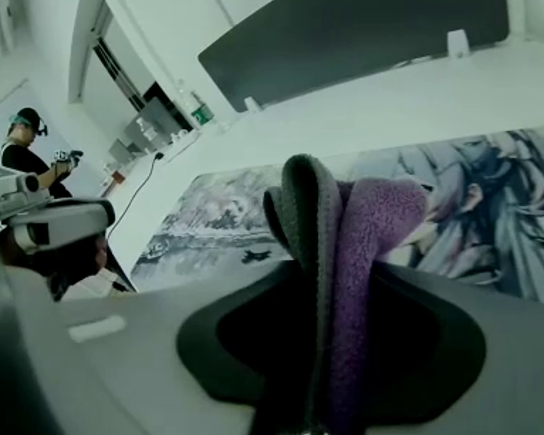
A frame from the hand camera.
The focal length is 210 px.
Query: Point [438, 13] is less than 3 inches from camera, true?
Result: no
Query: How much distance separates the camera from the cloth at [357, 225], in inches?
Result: approximately 3.5 inches
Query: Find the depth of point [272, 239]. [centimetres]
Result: approximately 28.5 centimetres
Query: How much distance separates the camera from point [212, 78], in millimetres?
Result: approximately 618 millimetres
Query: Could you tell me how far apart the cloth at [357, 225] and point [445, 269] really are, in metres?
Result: approximately 0.119 metres
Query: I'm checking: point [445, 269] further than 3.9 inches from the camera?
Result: yes
